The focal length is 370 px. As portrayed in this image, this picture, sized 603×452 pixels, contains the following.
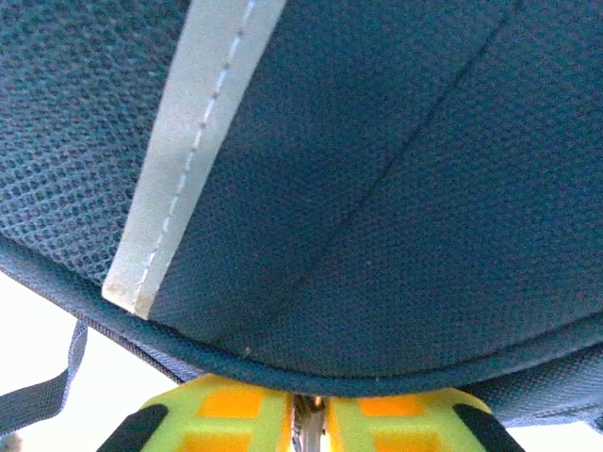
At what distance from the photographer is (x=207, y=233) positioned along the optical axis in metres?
0.058

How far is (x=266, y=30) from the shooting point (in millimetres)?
46

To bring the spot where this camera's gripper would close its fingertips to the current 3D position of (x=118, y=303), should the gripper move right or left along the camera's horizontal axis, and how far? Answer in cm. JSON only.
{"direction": "left", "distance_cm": 3.5}

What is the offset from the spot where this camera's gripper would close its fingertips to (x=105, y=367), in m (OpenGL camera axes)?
(-0.096, -0.031, -0.082)

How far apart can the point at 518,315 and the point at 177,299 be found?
0.056 meters

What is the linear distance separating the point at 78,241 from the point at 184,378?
4.2 cm

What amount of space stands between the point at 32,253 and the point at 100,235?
13mm

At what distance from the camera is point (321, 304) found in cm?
6.1

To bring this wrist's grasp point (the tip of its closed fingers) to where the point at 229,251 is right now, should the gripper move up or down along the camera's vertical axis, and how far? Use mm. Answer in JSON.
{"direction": "up", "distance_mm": 31}

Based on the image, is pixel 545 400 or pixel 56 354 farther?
pixel 56 354

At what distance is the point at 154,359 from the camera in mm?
82

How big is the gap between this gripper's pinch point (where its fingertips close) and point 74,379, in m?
0.143

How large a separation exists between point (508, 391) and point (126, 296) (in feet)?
0.234

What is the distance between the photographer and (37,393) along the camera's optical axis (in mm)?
169

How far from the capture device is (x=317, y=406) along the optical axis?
7.1 cm

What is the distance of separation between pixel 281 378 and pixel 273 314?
11 mm

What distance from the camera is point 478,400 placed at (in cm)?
6.5

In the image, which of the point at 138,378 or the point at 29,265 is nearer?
the point at 29,265

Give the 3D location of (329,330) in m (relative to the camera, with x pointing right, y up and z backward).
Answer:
(0.004, -0.017, -0.062)

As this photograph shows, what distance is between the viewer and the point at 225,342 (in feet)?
0.219

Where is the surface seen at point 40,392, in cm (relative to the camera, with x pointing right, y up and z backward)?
(-12.2, -7.6, -17.0)

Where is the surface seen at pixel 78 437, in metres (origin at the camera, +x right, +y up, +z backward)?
(-0.111, -0.103, -0.181)

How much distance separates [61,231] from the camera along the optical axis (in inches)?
2.39
